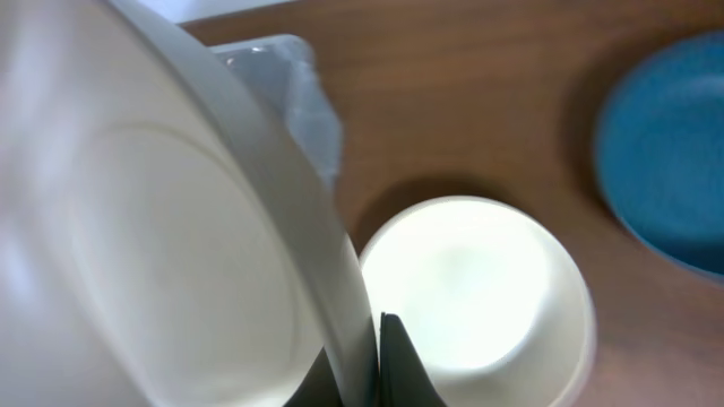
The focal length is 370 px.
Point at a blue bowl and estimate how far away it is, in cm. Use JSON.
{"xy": [660, 140], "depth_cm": 33.6}
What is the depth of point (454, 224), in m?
0.356
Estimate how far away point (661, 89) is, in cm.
32.8
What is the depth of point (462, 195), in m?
0.385
